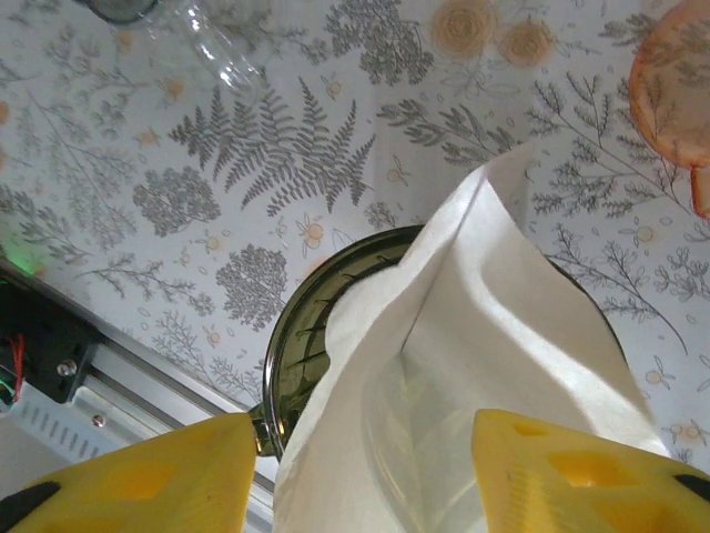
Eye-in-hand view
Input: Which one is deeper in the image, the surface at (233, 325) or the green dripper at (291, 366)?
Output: surface at (233, 325)
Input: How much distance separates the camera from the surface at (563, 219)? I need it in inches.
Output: 10.7
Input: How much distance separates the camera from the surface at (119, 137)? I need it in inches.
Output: 13.3
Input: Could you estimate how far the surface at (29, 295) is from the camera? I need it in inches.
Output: 13.9
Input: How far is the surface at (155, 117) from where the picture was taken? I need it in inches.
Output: 13.0
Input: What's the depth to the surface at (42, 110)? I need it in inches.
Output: 13.8
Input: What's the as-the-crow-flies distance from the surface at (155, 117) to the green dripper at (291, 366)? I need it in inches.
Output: 10.8
